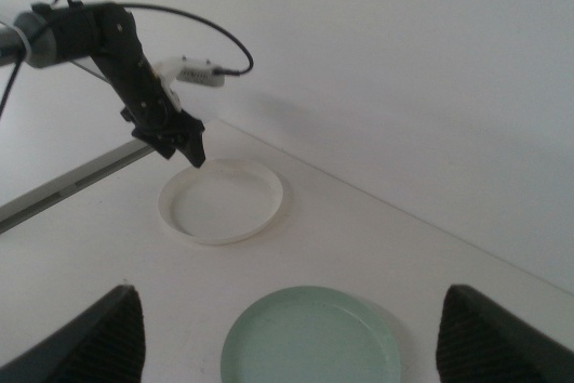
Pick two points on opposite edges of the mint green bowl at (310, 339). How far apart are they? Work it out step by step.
Physical size ≈ 18.1 cm
Edge pixels: (227, 337), (392, 337)
Apparent size = 392 - 227 = 165 px
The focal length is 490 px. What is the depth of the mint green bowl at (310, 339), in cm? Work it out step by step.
Depth = focal length × physical size / apparent size = 490 × 18.1 / 165 = 53.8 cm
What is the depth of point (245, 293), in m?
0.600
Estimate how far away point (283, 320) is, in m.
0.566
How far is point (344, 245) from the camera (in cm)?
65.3
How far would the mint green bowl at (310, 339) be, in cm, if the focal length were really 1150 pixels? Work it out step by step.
Depth = focal length × physical size / apparent size = 1150 × 18.1 / 165 = 126.2 cm
